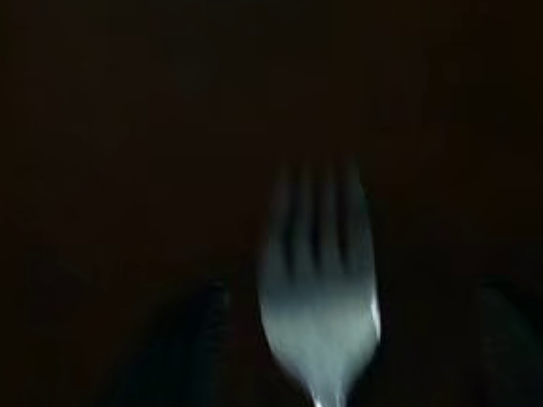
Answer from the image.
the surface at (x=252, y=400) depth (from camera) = 11.5 cm.
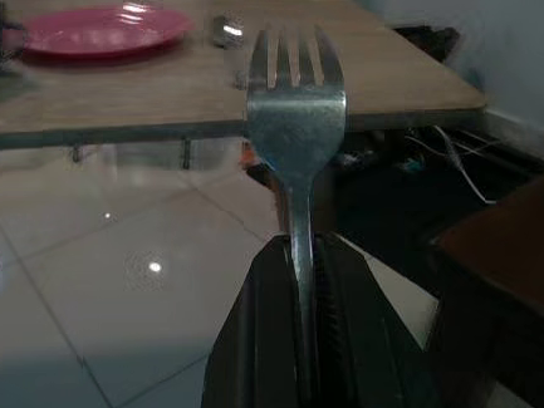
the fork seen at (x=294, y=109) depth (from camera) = 11.6 cm.
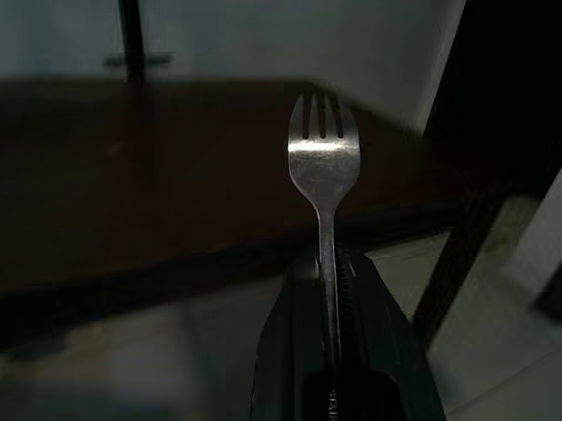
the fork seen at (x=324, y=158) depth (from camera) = 12.0 cm.
